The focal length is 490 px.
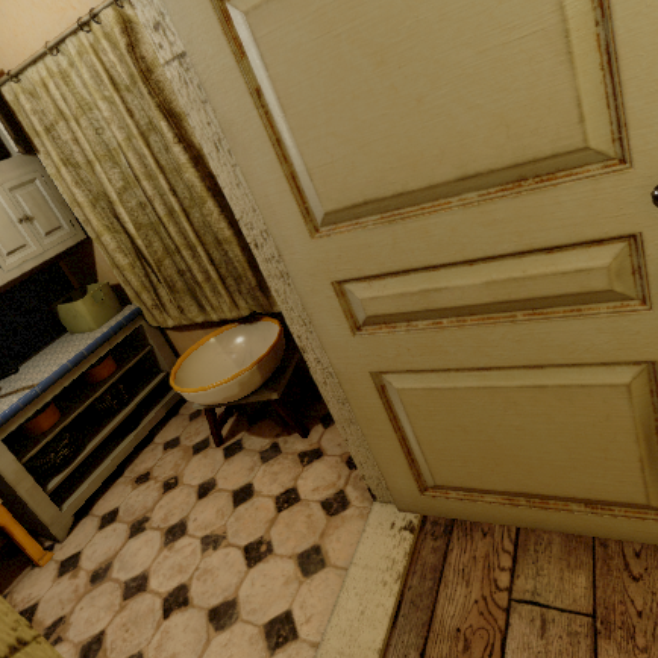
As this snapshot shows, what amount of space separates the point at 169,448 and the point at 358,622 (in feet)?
6.08

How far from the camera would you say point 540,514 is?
1.77 metres

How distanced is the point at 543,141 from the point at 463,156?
0.58 feet

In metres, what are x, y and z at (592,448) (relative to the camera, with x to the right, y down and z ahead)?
(0.79, 0.35, 1.51)

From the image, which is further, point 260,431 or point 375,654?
point 260,431

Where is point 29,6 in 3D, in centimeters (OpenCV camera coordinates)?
(-156, -168, 236)

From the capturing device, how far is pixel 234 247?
2598 millimetres

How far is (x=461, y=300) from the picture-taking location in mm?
1386

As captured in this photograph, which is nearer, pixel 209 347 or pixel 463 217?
pixel 463 217

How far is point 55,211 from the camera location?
303 centimetres

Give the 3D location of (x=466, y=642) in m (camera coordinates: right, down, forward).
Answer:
(0.43, 0.99, 1.65)

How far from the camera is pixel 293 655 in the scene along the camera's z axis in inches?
71.6

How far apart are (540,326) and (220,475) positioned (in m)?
2.05

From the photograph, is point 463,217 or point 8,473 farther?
point 8,473

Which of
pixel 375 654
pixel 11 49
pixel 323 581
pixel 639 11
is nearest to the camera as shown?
pixel 639 11

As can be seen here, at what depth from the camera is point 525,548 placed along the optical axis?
1.82 metres

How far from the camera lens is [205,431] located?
10.6ft

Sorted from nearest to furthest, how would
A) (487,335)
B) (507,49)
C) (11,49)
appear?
(507,49) < (487,335) < (11,49)

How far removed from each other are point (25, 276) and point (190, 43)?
2.72 metres

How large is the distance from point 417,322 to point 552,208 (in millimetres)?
528

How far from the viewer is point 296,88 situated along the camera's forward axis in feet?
3.95

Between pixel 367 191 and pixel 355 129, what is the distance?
17 cm

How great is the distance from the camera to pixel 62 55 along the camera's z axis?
2.37 m
